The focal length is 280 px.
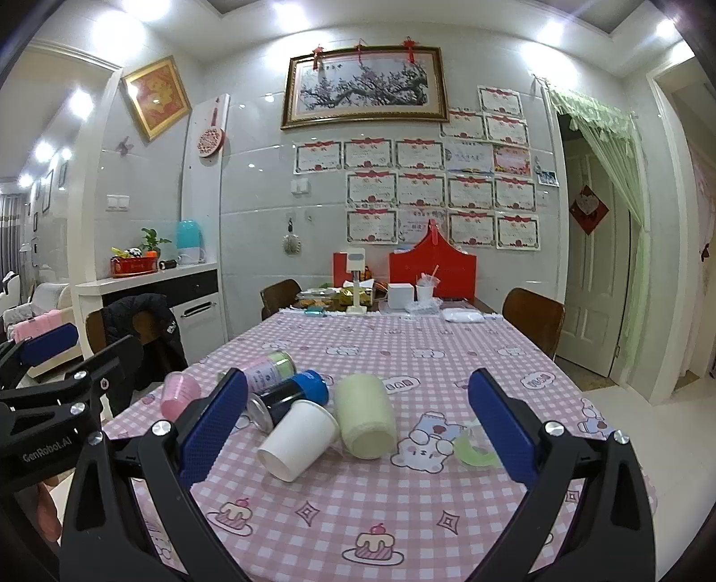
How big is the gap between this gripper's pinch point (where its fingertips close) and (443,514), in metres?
0.227

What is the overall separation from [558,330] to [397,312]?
0.587 meters

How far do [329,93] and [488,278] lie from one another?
4.699 ft

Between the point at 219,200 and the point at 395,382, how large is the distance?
5.332 ft

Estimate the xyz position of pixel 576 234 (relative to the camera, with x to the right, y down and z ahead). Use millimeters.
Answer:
(1915, -513, 1807)

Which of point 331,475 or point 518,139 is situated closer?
point 331,475

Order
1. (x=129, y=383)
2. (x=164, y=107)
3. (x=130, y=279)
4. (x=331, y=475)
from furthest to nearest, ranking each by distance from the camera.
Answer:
(x=164, y=107) > (x=130, y=279) > (x=129, y=383) > (x=331, y=475)

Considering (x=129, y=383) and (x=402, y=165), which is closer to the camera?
(x=129, y=383)

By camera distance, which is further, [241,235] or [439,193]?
[241,235]

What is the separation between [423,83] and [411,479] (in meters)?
1.775

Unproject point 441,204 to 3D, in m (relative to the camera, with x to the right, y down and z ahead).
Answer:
(0.452, -0.476, 1.385)

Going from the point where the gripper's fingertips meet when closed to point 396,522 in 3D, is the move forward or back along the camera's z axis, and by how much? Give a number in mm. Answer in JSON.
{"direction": "forward", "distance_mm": 76}

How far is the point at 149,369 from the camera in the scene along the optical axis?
97.1cm

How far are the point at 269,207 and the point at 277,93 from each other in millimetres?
794

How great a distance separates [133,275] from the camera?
1019 millimetres

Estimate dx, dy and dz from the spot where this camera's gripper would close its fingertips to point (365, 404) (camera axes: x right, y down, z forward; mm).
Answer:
(10, 102, 196)

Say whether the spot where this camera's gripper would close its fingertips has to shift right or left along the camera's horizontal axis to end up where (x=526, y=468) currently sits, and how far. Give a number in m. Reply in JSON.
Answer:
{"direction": "right", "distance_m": 0.050}

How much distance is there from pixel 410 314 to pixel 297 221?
0.901 meters

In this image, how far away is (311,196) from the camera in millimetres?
1486

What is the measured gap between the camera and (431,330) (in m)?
0.814

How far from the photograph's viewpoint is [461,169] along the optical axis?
1.329 meters

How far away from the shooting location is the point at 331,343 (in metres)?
0.718

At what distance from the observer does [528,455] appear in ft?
0.196

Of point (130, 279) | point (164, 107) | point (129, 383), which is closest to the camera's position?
point (129, 383)

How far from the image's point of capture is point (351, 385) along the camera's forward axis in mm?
368

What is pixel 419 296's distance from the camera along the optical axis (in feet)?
3.591

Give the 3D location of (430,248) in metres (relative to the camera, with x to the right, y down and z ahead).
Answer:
(0.339, -0.207, 1.230)
